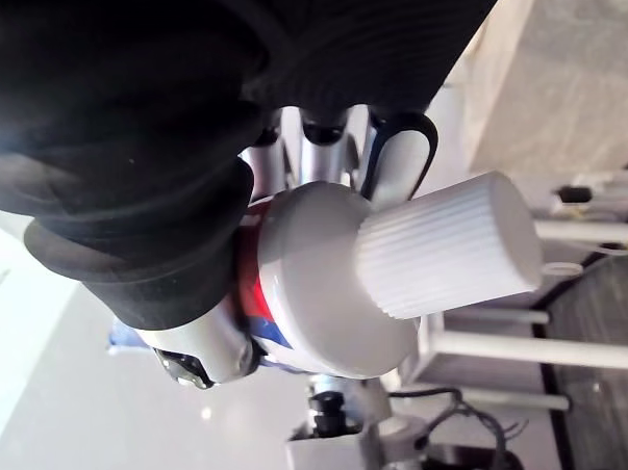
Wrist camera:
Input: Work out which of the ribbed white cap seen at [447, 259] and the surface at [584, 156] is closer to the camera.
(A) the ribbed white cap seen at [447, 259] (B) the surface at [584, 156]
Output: A
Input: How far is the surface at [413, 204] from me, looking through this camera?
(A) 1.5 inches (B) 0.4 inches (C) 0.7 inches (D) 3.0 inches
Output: D
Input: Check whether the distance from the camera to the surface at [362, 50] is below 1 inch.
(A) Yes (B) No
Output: B
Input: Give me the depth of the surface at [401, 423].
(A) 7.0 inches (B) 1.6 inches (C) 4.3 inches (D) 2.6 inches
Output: A
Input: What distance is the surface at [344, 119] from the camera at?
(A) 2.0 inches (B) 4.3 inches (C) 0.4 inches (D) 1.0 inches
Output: B
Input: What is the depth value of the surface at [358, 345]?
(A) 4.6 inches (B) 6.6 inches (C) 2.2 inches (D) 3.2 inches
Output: D
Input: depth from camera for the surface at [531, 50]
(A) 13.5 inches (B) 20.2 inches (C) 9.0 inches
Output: C
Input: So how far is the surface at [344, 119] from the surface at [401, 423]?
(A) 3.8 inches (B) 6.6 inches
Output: B
